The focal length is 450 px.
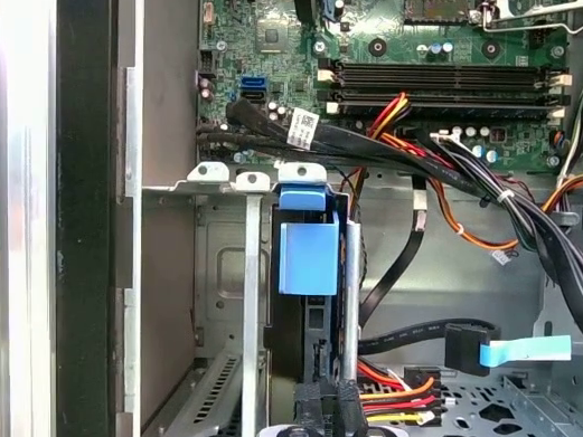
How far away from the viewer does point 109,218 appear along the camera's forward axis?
14.8 centimetres

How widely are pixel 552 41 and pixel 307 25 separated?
16.1cm

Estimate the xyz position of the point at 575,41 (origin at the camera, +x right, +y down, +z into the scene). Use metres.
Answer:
(0.193, -0.120, 0.296)

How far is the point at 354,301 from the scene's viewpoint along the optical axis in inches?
6.76

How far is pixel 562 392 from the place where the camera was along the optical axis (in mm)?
286

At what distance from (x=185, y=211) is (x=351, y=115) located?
126 millimetres

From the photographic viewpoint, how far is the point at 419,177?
0.253 m

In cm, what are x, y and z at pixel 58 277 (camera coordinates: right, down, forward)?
(-7.8, 2.0, 14.9)

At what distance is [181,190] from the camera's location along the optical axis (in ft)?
0.584

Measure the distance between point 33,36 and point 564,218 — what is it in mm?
382

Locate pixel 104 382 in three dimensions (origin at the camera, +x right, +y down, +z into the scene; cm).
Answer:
(-6.3, 5.6, 15.0)

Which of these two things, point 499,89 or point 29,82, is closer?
point 499,89

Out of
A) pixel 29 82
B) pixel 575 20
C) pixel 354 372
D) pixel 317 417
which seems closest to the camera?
pixel 317 417

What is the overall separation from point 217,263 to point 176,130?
0.336 ft

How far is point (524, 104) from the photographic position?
28.5 centimetres

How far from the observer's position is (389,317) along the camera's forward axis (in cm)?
31.8

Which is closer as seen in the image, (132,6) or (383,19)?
(132,6)

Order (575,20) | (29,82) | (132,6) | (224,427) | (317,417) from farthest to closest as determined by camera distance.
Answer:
(29,82) → (575,20) → (224,427) → (132,6) → (317,417)

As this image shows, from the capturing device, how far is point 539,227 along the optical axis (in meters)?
0.227

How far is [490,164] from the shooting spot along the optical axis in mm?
293

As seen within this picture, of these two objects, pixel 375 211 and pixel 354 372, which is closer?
pixel 354 372

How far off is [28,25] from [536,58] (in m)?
0.356

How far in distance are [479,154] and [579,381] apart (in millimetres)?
155
